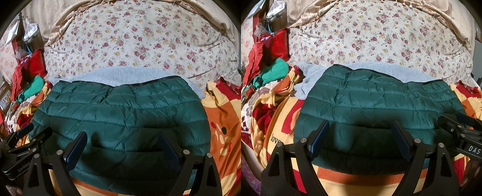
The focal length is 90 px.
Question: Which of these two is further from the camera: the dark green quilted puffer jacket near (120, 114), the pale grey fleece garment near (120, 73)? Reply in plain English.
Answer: Ranking the dark green quilted puffer jacket near (120, 114) and the pale grey fleece garment near (120, 73) by depth, the farther comes out as the pale grey fleece garment.

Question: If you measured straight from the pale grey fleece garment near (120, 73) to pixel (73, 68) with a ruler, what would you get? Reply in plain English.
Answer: Taking depth into account, the pale grey fleece garment near (120, 73) and pixel (73, 68) are 31.6 cm apart.

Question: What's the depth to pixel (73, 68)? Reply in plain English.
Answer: The depth of pixel (73, 68) is 47.3 cm.

